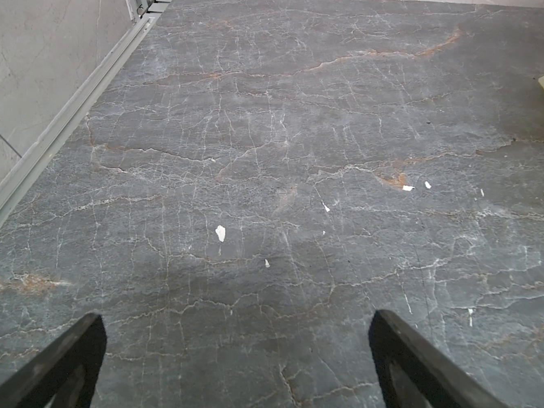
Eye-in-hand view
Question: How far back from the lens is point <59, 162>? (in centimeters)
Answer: 19 cm

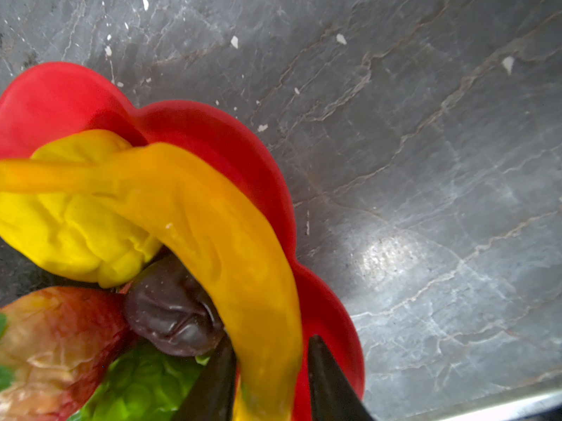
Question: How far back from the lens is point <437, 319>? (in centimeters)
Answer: 14 cm

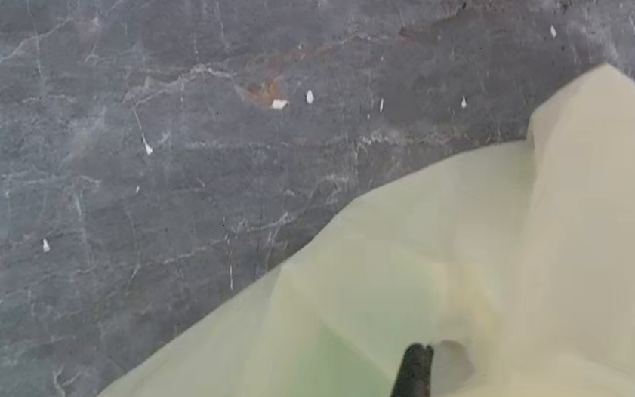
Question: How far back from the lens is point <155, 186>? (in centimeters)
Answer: 25 cm

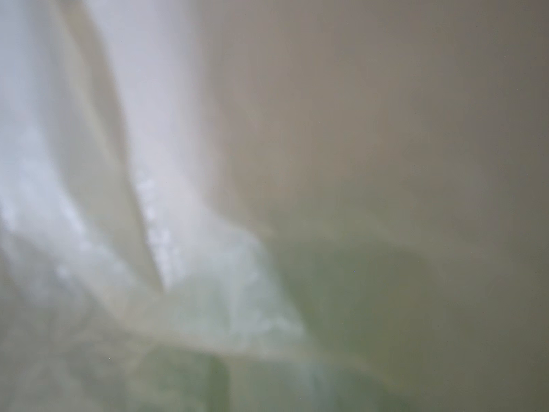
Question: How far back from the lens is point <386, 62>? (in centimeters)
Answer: 11 cm

